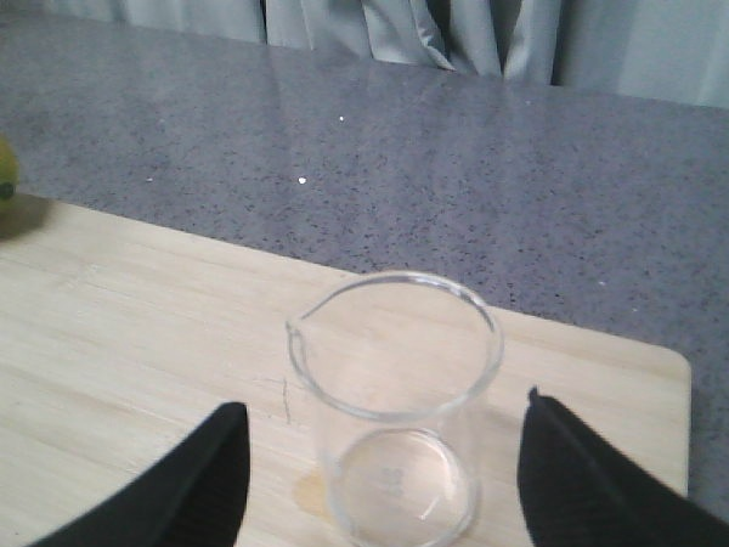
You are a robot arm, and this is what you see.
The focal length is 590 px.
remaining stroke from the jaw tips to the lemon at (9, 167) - 18.1 centimeters
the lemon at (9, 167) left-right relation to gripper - left
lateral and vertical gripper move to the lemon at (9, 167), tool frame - 17.5 centimeters left, 2.2 centimeters up
